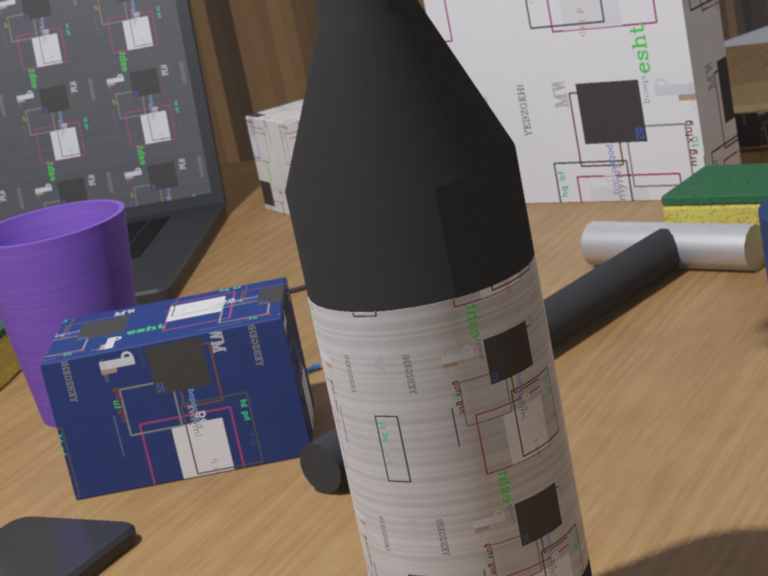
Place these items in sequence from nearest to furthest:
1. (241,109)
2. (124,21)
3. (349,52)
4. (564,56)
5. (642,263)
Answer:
(349,52) < (642,263) < (564,56) < (124,21) < (241,109)

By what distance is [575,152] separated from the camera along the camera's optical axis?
1.188 meters

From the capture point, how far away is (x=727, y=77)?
3.806 ft

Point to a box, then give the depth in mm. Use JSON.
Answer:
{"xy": [180, 388], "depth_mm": 832}

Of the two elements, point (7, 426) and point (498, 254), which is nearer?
point (498, 254)

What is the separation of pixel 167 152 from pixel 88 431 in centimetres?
56.1

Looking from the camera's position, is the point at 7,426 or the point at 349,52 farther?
the point at 7,426

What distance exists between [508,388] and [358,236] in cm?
6.9

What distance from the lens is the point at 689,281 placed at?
3.237 ft

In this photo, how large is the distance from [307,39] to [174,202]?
11.197ft

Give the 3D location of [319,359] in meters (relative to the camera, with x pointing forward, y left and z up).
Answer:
(0.983, 0.037, -0.041)

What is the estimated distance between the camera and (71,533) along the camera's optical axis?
31.00 inches

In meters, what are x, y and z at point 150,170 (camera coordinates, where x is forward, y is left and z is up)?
(1.372, 0.186, 0.093)

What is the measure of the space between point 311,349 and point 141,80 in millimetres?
438

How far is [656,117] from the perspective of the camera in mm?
1143

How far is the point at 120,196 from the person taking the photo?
1377 mm

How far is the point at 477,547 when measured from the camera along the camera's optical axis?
55.6cm

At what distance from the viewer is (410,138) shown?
0.525 m
